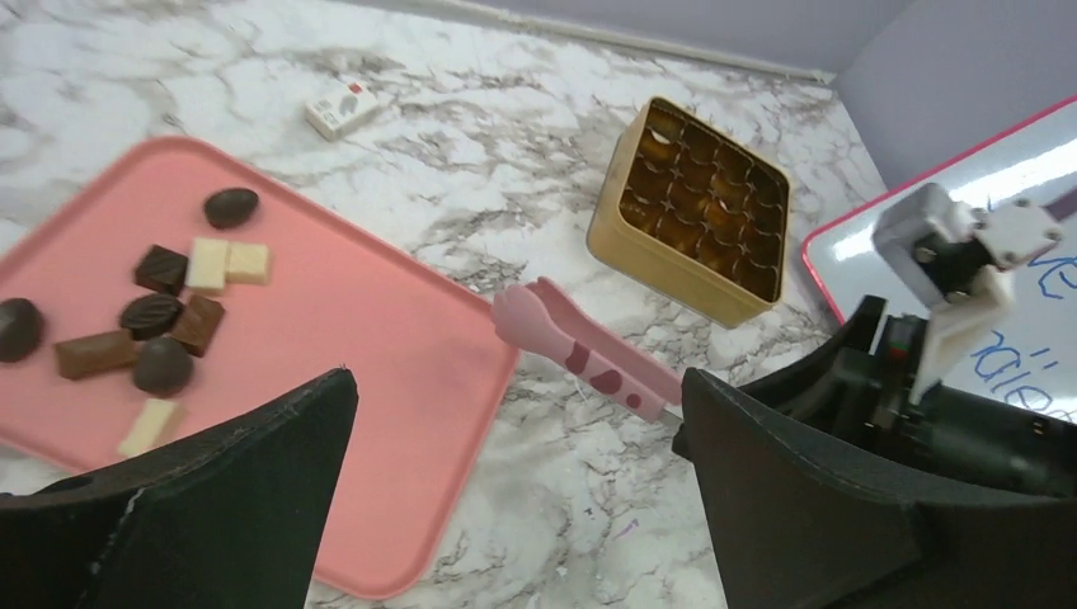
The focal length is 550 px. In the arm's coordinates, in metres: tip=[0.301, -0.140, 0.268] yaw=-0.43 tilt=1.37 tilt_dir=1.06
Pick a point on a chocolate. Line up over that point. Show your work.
Chocolate: pixel (95, 354)
Where the gripper would land: (383, 509)
Error right in the image ~ -0.175 m
Error up in the image ~ 0.073 m
Image right, in the arm's axes = (cos(yaw), sin(yaw)) = (cos(-0.43), sin(-0.43)) = (0.909, -0.417)
Image up, in the arm's axes = (-sin(yaw), cos(yaw)) = (0.417, 0.909)
Move = error right * image right + error up * image up = -0.175 * (0.909, -0.417) + 0.073 * (0.417, 0.909) = (-0.129, 0.139) m
Goal = tip + move = (0.301, -0.140) + (-0.129, 0.139) = (0.172, -0.001) m
Length of the move = sqrt((-0.129)**2 + 0.139**2) = 0.190 m
Lined up before moving (within 0.02 m)? 0.190 >= 0.02, so no
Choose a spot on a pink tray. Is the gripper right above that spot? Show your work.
Pink tray: pixel (357, 310)
Where the gripper would land: (383, 509)
Error right in the image ~ -0.037 m
Error up in the image ~ 0.136 m
Image right, in the arm's axes = (cos(yaw), sin(yaw)) = (cos(-0.43), sin(-0.43)) = (0.909, -0.417)
Image up, in the arm's axes = (-sin(yaw), cos(yaw)) = (0.417, 0.909)
Move = error right * image right + error up * image up = -0.037 * (0.909, -0.417) + 0.136 * (0.417, 0.909) = (0.023, 0.139) m
Goal = tip + move = (0.301, -0.140) + (0.023, 0.139) = (0.324, -0.001) m
Length of the move = sqrt(0.023**2 + 0.139**2) = 0.141 m
Lined up (within 0.02 m)? 0.141 >= 0.02, so no
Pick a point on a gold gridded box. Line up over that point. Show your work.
Gold gridded box: pixel (690, 221)
Where the gripper would land: (383, 509)
Error right in the image ~ 0.245 m
Error up in the image ~ 0.267 m
Image right, in the arm's axes = (cos(yaw), sin(yaw)) = (cos(-0.43), sin(-0.43)) = (0.909, -0.417)
Image up, in the arm's axes = (-sin(yaw), cos(yaw)) = (0.417, 0.909)
Move = error right * image right + error up * image up = 0.245 * (0.909, -0.417) + 0.267 * (0.417, 0.909) = (0.334, 0.141) m
Goal = tip + move = (0.301, -0.140) + (0.334, 0.141) = (0.635, 0.001) m
Length of the move = sqrt(0.334**2 + 0.141**2) = 0.363 m
Lined up before moving (within 0.02 m)? 0.363 >= 0.02, so no
